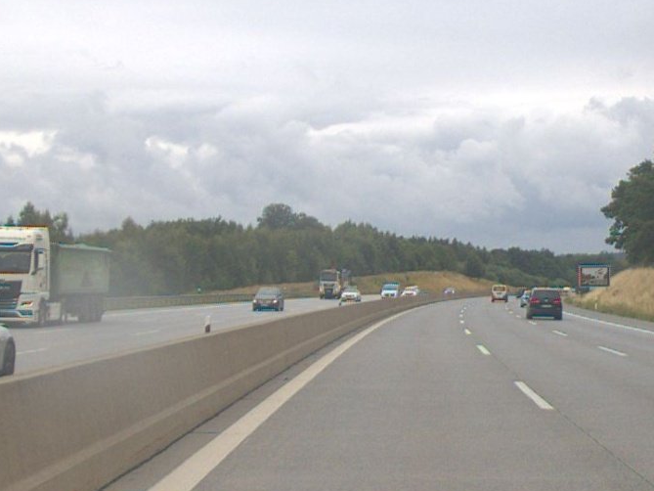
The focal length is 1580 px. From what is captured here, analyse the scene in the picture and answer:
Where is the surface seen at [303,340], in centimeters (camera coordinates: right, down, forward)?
(-51, 200, 3458)

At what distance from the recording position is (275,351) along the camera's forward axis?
27.6 metres

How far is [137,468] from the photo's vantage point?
13.3 metres

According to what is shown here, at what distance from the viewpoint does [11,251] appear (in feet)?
210

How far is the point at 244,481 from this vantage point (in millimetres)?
12511

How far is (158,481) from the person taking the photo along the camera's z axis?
12.3 meters

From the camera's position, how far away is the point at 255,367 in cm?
2401

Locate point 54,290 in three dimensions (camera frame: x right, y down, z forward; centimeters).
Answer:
(-1111, 177, 6538)

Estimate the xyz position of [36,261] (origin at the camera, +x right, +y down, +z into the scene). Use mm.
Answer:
(-11608, 634, 64288)

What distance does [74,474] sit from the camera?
11.0 m

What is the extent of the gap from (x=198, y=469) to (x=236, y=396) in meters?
7.53

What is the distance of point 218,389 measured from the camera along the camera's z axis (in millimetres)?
19425

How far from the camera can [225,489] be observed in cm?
1203
